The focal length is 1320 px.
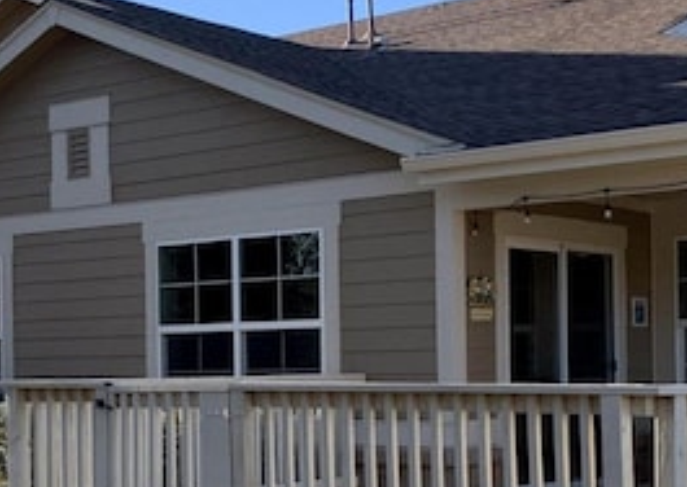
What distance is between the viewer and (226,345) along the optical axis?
10372mm

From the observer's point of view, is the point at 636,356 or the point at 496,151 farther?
the point at 636,356

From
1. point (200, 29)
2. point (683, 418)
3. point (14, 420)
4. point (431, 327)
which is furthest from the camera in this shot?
point (200, 29)

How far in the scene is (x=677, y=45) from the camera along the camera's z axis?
1094cm

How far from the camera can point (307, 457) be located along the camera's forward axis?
20.3 ft

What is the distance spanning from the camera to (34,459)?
7.49m

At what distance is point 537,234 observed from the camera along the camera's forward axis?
9.93 m

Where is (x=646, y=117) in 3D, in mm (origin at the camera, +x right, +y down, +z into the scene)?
(1979, -816, 8625)

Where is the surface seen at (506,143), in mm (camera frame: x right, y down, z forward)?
(1078, -654, 8734)

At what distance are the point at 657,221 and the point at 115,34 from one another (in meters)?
4.81

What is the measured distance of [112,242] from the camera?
36.5 feet

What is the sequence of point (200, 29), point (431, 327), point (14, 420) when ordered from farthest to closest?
1. point (200, 29)
2. point (431, 327)
3. point (14, 420)

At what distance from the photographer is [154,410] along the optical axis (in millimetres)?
6841

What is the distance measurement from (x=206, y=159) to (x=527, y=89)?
2.60 meters

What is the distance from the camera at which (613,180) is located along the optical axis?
28.5 feet

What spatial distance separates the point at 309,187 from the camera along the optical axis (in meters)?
9.83

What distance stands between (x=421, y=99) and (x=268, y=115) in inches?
46.7

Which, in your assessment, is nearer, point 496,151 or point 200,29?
point 496,151

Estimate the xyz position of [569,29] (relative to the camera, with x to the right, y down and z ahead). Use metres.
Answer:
(2.12, -2.00, 12.51)

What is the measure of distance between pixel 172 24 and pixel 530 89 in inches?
116

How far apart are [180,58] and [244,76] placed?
0.72 m

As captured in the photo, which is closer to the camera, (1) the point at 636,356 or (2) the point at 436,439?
(2) the point at 436,439

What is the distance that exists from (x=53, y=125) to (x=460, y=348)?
14.7ft
